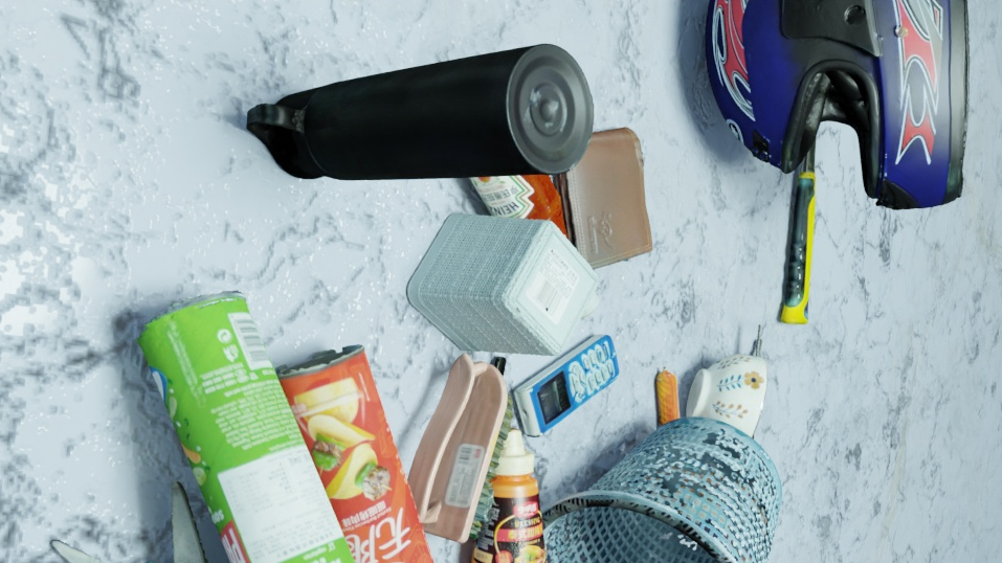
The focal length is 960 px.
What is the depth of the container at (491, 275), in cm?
75.7
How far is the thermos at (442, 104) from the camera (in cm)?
58.2
